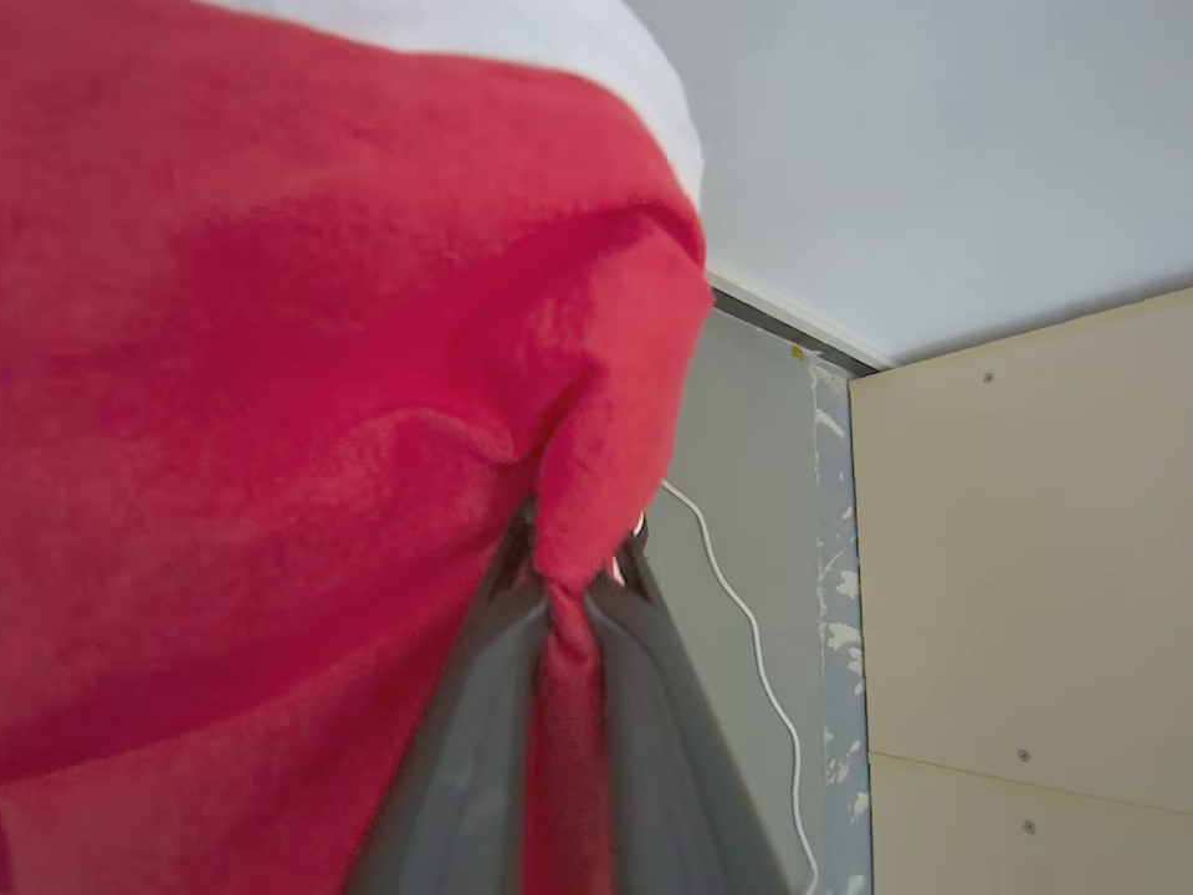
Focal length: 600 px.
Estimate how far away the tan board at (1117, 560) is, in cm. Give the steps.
Actual size ~ 55.6 cm
Opposite edges: (1117, 311), (1117, 799)
Apparent size = 799 - 311 = 488 px
Depth = focal length * actual size / apparent size = 600 * 55.6 / 488 = 68.4 cm
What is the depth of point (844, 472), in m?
1.003
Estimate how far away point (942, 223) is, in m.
0.664
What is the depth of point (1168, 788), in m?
0.579
